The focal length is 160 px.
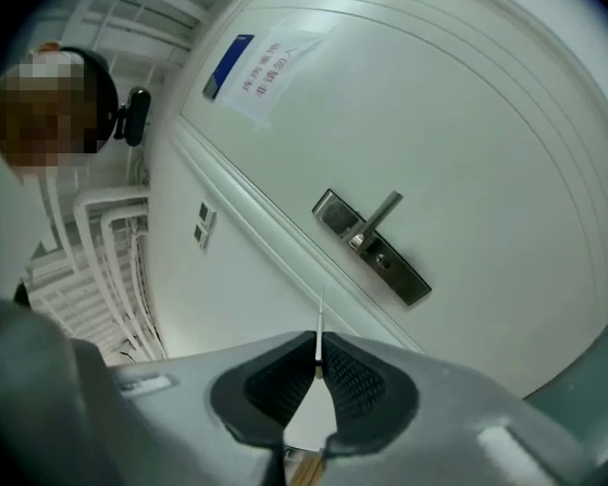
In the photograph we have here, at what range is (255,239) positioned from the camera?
470mm

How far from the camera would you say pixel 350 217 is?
34.3 cm

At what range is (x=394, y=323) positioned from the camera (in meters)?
0.355

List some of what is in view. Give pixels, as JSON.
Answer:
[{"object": "key", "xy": [320, 314]}]

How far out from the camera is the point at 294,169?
385 mm

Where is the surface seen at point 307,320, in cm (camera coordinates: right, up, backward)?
(0.7, -23.5, -47.3)

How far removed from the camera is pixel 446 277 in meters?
0.276

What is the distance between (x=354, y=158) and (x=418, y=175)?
136 millimetres

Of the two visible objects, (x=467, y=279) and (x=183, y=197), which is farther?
(x=183, y=197)

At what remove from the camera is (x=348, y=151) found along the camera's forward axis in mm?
318

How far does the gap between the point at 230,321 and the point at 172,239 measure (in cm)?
54.5

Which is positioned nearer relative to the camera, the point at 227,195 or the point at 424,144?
the point at 424,144

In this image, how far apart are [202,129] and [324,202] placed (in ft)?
1.863

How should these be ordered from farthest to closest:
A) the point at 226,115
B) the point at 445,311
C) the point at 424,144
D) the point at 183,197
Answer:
the point at 183,197 → the point at 226,115 → the point at 445,311 → the point at 424,144

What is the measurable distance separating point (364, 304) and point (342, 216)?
0.737ft

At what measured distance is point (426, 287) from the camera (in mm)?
296

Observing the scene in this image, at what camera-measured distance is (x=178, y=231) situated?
724 millimetres

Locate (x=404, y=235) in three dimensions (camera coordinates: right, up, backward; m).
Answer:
(0.206, 0.017, -0.304)
